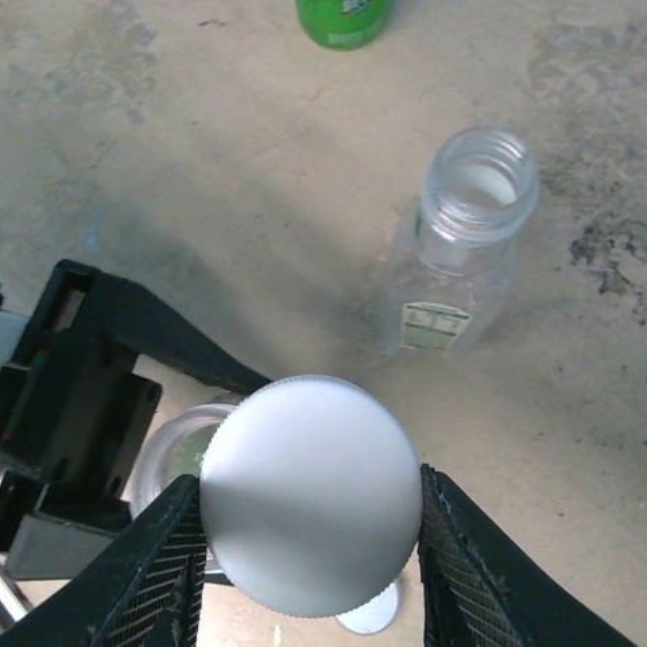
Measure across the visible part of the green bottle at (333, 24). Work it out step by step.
Actual size ≈ 6.0 cm
Opposite edges: (302, 24), (383, 24)
Apparent size = 383 - 302 = 81 px
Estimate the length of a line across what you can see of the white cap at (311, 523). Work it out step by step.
Actual size ≈ 4.0 cm
Opposite edges: (311, 376), (311, 616)
Apparent size = 616 - 376 = 240 px
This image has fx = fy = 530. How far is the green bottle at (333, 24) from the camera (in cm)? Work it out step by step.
Depth = focal length · actual size / apparent size = 530 · 6.0 / 81 = 39.3 cm
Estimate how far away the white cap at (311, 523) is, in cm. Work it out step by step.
Depth = focal length · actual size / apparent size = 530 · 4.0 / 240 = 8.8 cm
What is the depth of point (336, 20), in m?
0.373
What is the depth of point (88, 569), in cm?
6.2
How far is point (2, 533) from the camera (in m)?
0.172
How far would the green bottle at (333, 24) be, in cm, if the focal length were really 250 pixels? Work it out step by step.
Depth = focal length · actual size / apparent size = 250 · 6.0 / 81 = 18.5 cm
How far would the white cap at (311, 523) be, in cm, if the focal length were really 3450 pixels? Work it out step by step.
Depth = focal length · actual size / apparent size = 3450 · 4.0 / 240 = 57.5 cm
